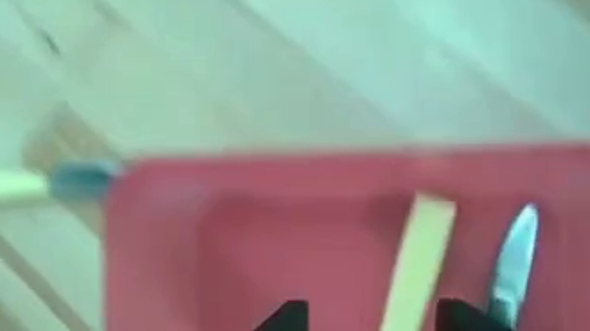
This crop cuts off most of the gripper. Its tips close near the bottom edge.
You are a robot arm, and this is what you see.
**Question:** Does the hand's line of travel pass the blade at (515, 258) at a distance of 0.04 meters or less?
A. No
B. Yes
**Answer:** A

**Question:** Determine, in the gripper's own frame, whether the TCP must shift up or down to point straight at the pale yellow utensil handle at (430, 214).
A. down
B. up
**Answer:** A

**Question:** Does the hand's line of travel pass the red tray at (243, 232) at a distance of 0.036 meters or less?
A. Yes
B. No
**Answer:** B

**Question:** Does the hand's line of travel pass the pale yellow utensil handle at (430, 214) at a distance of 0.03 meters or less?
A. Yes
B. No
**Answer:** B

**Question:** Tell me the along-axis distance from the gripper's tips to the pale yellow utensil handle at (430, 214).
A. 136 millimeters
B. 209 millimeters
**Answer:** A

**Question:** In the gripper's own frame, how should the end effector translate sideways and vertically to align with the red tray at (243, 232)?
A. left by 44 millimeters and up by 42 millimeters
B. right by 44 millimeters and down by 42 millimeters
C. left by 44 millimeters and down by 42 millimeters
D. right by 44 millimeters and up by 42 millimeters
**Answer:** C

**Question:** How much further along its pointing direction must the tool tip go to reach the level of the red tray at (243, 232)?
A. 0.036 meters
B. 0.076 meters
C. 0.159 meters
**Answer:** C

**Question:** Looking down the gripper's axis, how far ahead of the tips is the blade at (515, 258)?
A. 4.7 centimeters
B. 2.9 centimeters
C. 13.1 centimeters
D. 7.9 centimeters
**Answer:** C

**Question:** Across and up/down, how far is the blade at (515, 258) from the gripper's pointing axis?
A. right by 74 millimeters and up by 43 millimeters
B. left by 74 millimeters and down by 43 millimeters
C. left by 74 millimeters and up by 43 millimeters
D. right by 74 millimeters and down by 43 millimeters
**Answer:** D

